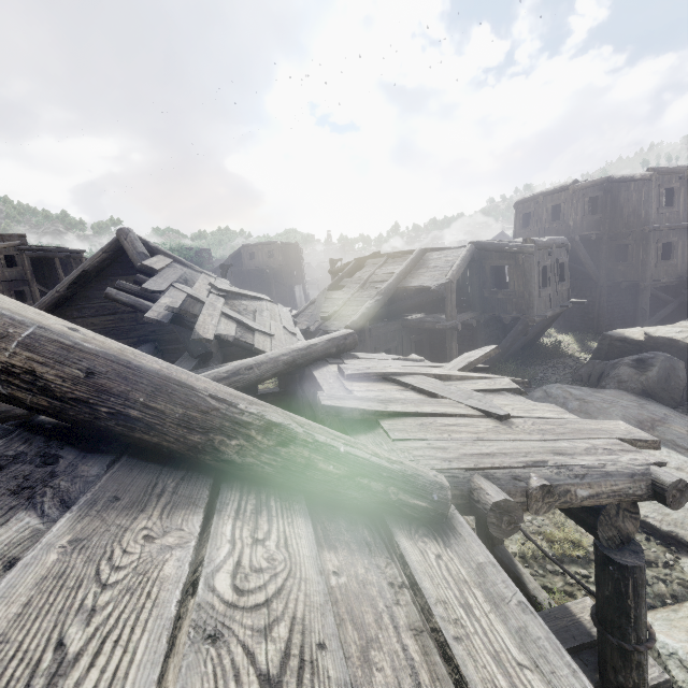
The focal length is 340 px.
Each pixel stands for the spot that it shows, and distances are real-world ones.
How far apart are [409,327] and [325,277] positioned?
55.7m

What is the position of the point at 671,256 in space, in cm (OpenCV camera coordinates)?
(1747, -468, 1836)

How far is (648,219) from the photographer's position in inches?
699

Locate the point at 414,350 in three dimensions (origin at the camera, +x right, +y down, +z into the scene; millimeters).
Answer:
(3326, 330, 16250)

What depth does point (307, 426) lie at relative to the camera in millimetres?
1958

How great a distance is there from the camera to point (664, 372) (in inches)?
427

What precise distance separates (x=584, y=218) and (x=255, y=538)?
2410cm

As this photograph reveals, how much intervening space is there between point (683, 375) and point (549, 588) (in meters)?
9.68

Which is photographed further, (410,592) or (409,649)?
(410,592)

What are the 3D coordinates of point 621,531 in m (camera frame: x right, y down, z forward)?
(2.74, 1.85, 3.39)

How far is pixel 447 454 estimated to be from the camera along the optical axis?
2.99m

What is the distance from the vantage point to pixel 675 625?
4613 mm

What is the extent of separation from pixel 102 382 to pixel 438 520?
1.96 meters

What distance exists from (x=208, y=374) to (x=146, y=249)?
21.9 feet

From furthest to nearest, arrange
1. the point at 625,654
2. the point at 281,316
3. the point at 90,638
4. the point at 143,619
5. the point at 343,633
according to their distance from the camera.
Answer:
the point at 281,316
the point at 625,654
the point at 343,633
the point at 143,619
the point at 90,638

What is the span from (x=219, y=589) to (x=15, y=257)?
3845 cm

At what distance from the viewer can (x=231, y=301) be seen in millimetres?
9047

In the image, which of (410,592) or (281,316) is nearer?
(410,592)

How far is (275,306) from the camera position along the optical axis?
10.7 metres

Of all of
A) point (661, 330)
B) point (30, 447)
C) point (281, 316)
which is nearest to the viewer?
point (30, 447)

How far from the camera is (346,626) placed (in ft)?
3.99

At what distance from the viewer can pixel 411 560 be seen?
1.65 m

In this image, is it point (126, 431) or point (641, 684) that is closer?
point (126, 431)
